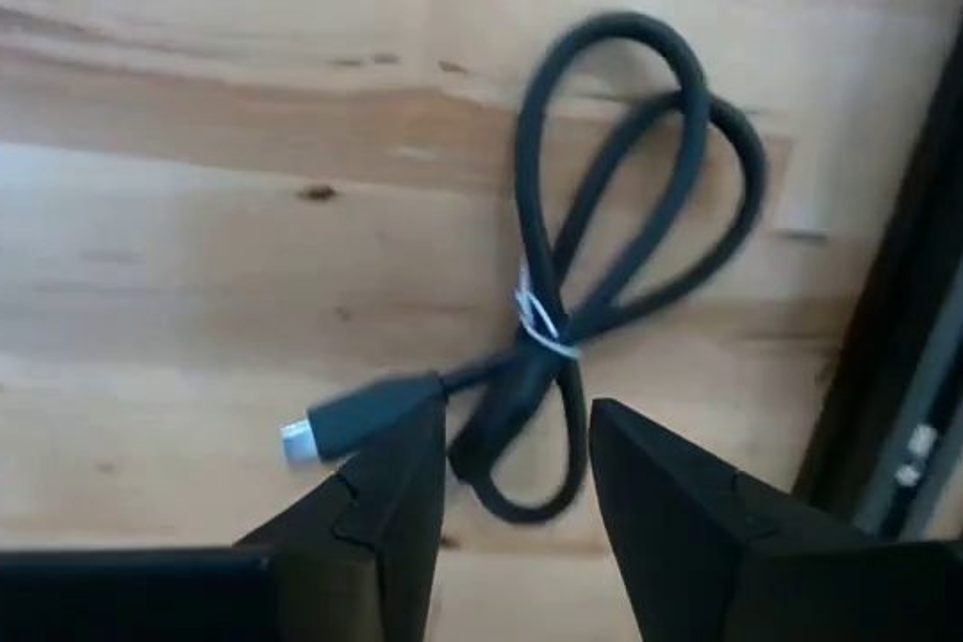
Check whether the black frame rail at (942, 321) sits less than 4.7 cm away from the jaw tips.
Nope.

